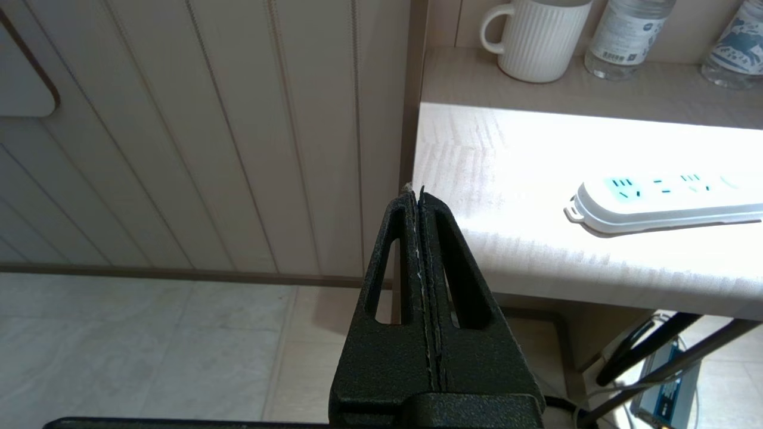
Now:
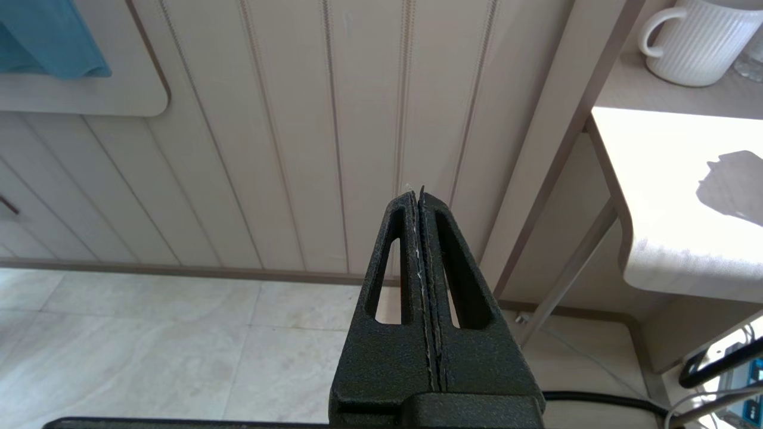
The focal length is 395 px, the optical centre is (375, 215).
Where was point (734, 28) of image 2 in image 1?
[559, 23]
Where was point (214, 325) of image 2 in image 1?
[141, 325]
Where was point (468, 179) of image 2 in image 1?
[371, 177]
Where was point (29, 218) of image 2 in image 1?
out of view
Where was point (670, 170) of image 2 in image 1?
[477, 165]
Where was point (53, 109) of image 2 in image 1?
out of view
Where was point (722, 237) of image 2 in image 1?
[501, 232]
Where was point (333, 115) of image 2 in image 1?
[223, 114]
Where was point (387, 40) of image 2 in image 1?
[258, 38]
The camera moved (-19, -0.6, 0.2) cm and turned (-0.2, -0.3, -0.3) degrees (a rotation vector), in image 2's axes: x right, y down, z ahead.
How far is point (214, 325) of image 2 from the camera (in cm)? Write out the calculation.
Same point in image 1: (141, 325)
Lens distortion: small
Corrected for the turn = (141, 325) rotated by (0.2, 0.3, 0.3) degrees = (143, 322)
Disparity in x = 143 - 214 = -71 px
Pixels from centre = 143 - 375 = -232 px
Depth = (focal length * move right - pixels from centre * move ahead) / disparity = (395 * (-19) - (-232) * 0.2) / (-71) = (-7505 - (-46.4)) / (-71) = -7458.6 / (-71) = 105.1 cm
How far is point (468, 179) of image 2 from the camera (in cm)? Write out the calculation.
Same point in image 1: (371, 177)
Lens distortion: small
Corrected for the turn = (371, 177) rotated by (0.2, 0.3, 0.3) degrees = (373, 176)
Disparity in x = 373 - 468 = -95 px
Pixels from centre = 373 - 375 = -2 px
Depth = (focal length * move right - pixels from centre * move ahead) / disparity = (395 * (-19) - (-2) * 0.2) / (-95) = (-7505 - (-0.4)) / (-95) = -7504.6 / (-95) = 79.0 cm
